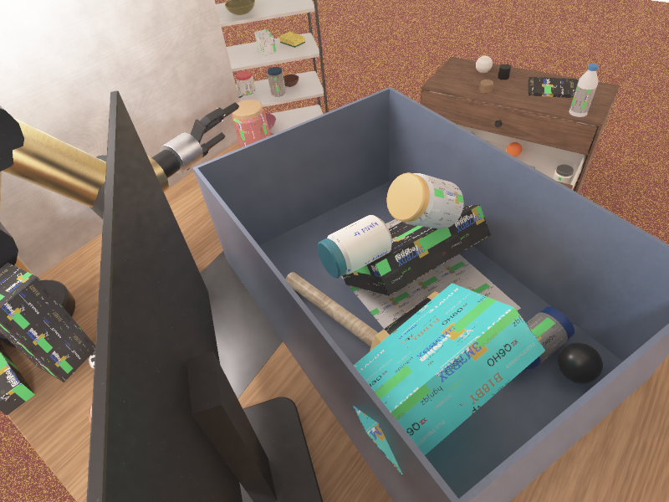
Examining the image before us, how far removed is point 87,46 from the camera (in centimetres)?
87.3

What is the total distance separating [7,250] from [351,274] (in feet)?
1.734

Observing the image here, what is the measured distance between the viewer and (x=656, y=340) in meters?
0.458

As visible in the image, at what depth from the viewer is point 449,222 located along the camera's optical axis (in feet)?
2.215

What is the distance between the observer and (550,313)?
0.671 m

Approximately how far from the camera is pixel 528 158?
6.183 feet

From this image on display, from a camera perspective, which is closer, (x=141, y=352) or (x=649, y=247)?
(x=141, y=352)

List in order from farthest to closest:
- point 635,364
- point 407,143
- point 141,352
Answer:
1. point 407,143
2. point 635,364
3. point 141,352

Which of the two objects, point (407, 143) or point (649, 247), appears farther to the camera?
point (407, 143)

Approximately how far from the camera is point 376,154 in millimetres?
946

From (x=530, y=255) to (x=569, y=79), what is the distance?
1.398 meters

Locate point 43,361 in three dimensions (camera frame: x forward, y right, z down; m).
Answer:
(0.689, -0.438, 0.165)

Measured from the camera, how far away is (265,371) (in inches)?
28.30

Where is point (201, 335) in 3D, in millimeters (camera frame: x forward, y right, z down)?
(542, -157, 100)

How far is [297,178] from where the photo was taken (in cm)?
86.4

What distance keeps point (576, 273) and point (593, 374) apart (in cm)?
14.5

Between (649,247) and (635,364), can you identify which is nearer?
(635,364)

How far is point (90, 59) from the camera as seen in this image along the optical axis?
88.7 cm

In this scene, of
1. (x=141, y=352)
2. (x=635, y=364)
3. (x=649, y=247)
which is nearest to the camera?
(x=141, y=352)

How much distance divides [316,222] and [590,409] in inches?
23.62

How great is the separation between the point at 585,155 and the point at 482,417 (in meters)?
1.447

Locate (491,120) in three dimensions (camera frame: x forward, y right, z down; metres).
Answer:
(1.796, 0.614, -0.513)

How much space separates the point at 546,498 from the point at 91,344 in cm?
71.0
